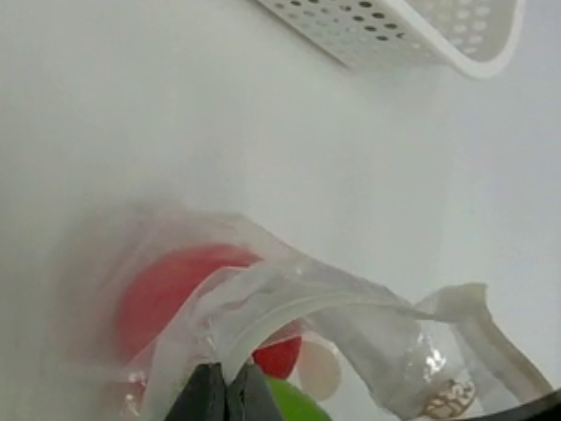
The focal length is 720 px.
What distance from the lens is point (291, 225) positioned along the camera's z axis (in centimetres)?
41.9

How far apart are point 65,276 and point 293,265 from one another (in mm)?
153

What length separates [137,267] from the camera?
33.3 cm

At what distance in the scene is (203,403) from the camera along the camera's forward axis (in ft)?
0.382

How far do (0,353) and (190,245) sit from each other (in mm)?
114

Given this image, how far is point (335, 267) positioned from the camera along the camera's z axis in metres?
0.447

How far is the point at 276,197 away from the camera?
412 mm

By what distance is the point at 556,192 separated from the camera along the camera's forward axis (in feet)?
2.377

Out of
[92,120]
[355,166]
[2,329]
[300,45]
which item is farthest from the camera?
[355,166]

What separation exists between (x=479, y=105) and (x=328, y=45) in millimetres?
222

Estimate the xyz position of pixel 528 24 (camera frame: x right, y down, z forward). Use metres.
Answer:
(0.228, -0.169, 0.704)

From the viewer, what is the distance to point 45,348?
0.291 m

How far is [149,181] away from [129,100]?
0.039 m

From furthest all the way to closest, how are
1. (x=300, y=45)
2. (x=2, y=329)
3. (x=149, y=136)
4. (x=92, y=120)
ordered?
(x=300, y=45)
(x=149, y=136)
(x=92, y=120)
(x=2, y=329)

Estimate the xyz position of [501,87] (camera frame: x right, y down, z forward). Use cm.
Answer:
(18.8, -10.4, 64.8)

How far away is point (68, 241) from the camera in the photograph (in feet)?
1.004

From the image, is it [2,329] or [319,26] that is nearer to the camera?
[2,329]

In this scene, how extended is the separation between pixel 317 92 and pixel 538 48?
357mm

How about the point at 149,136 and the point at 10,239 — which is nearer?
the point at 10,239

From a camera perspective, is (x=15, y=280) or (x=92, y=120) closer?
(x=15, y=280)

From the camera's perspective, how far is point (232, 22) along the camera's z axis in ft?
1.311

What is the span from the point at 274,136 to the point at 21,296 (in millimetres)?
183

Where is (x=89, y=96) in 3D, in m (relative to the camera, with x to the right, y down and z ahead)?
(-0.086, -0.051, 0.324)
